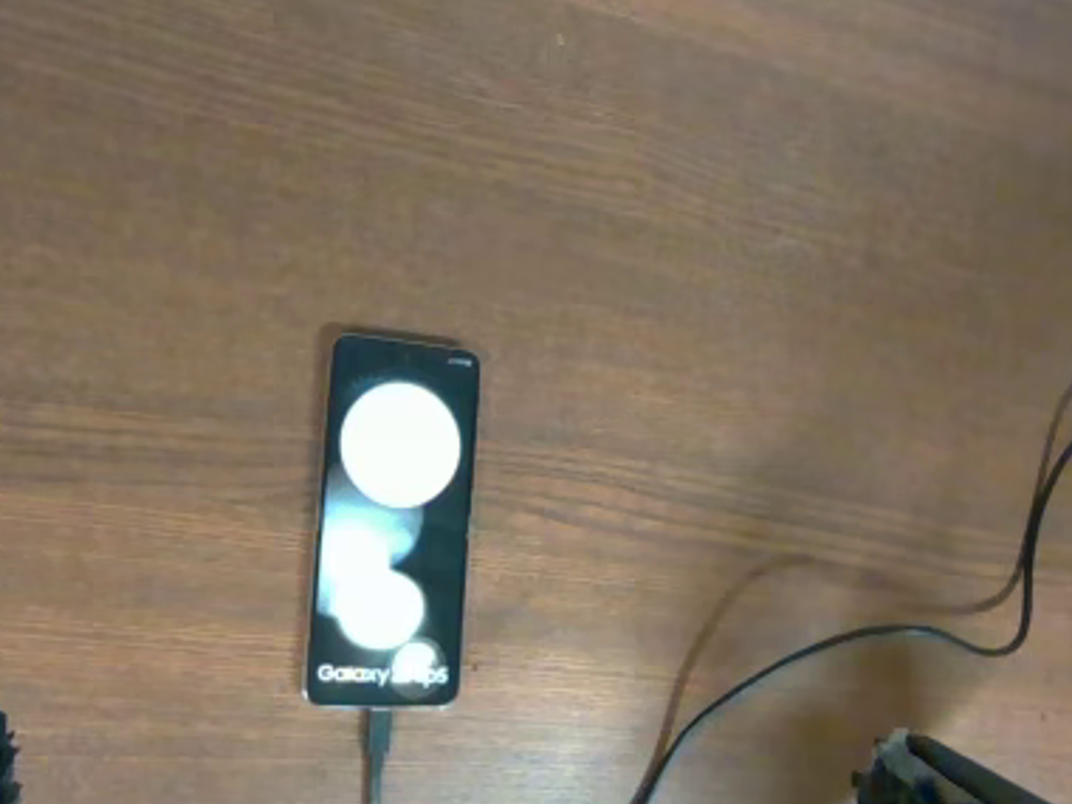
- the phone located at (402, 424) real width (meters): 0.067
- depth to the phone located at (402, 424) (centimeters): 41.9
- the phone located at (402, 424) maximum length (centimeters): 16.5
